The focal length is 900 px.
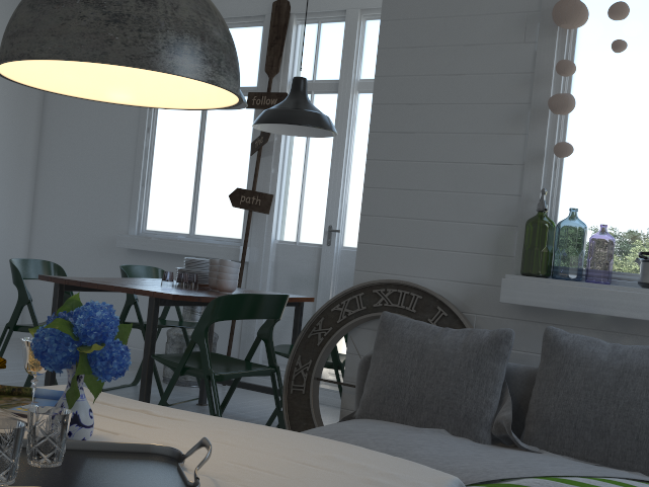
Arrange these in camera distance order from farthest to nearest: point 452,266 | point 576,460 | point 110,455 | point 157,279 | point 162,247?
point 162,247, point 157,279, point 452,266, point 576,460, point 110,455

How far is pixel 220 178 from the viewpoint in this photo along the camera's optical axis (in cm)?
831

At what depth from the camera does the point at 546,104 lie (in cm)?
433

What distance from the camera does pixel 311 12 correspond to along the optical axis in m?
7.85

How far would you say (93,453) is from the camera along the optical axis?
80.9 inches

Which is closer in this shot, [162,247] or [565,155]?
[565,155]

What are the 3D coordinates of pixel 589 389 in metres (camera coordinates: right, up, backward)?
(1.05, -0.58, -3.60)

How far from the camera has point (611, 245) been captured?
12273 mm

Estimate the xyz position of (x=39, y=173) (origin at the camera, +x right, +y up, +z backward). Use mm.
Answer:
(-3038, 747, -9457)

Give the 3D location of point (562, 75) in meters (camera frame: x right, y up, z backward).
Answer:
(1.08, 0.77, -4.18)

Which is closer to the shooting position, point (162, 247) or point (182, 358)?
point (182, 358)

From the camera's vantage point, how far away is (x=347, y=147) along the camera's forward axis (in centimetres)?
759

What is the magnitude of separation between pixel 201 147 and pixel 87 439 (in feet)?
21.3

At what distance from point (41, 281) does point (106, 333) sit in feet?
25.2

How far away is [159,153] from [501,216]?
16.4ft

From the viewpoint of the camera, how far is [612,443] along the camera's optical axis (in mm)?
3491

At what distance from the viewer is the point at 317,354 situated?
4.76 metres

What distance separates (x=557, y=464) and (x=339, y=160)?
15.0 feet

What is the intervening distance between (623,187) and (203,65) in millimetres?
2753

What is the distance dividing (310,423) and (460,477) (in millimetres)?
1664

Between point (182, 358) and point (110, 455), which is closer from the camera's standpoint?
point (110, 455)

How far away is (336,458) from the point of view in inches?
90.3

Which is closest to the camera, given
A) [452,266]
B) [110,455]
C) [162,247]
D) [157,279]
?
[110,455]
